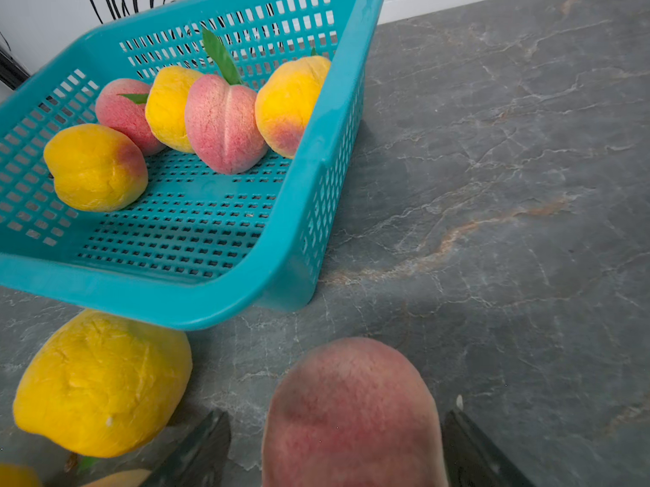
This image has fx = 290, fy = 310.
Relative to where the hand is now, is the teal basket at [112, 285] left or right?
Answer: left
How close are the fingertips to the pink peach at [352, 387], distance-wise? In centimetres, please. Just the number.
Answer: 0.5
How much farther forward along the gripper's pointing direction is the teal basket at [112, 285] than the fingertips? In centimetres, please. Just the number.
Answer: 2.1
What's the vertical misalignment between the gripper heading and the teal basket at [112, 285], seen in the wrist cam? In centimetres, please. Just the number. Positive means up.
Answer: 2.5
